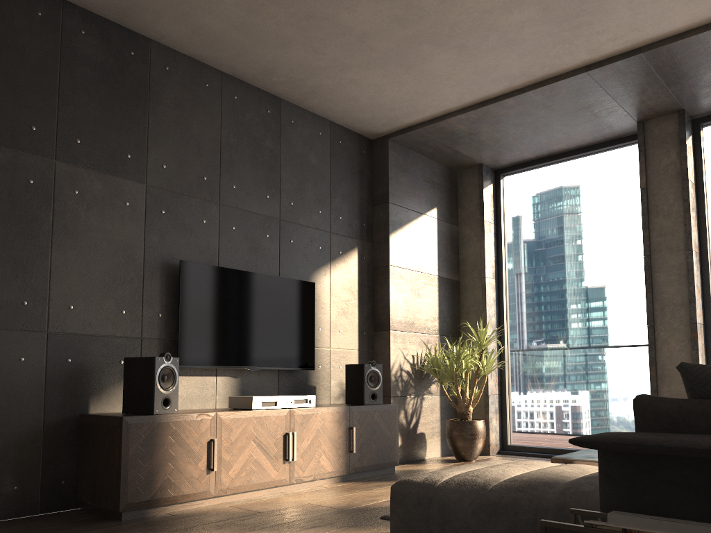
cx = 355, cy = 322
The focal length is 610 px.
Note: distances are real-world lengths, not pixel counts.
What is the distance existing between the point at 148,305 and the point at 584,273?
4054 millimetres

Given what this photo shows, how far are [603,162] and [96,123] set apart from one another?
4.49 metres

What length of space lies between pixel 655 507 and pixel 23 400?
3160 mm

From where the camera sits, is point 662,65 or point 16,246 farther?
point 662,65

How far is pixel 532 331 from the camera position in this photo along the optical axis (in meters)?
6.23

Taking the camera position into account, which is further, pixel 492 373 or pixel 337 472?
pixel 492 373

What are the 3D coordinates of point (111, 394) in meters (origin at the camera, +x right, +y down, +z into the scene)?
(-1.50, 0.44, 3.78)

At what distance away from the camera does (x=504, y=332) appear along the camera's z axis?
639cm

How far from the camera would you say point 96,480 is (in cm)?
342

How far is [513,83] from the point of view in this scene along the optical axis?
4799mm

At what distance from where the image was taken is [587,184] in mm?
5952

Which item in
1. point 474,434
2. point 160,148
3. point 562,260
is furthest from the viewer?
point 562,260

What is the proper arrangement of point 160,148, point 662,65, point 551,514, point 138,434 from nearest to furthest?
point 551,514 < point 138,434 < point 160,148 < point 662,65

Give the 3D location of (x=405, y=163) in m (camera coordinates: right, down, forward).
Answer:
(0.48, -1.54, 5.93)

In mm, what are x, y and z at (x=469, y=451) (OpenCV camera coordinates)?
(1042, 1175, 5593)

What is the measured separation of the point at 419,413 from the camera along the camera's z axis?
5834mm

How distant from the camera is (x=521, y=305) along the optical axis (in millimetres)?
6326

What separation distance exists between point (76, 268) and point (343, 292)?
7.73ft

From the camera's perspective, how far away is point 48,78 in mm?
3621

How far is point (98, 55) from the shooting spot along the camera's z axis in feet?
12.7

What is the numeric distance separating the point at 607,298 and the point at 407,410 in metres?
2.15

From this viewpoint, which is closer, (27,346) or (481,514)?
(481,514)

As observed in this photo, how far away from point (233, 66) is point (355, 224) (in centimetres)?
173
